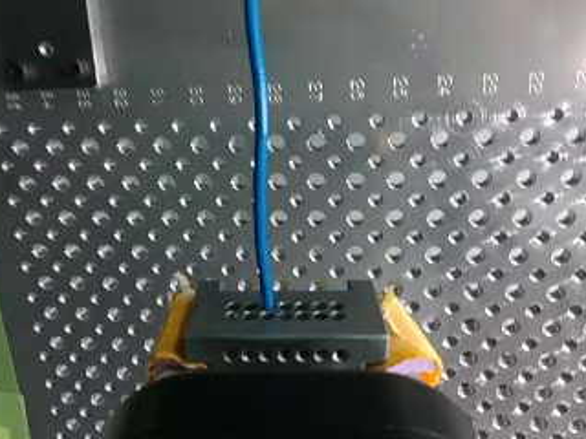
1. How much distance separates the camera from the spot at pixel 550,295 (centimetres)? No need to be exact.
29 centimetres
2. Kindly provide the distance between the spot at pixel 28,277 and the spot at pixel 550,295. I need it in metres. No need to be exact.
0.29 metres
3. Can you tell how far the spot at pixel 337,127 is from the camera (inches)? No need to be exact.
11 inches
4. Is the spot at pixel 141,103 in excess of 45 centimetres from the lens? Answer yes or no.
no
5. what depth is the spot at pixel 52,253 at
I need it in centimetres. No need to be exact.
31 centimetres
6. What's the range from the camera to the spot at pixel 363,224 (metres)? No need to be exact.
0.29 metres
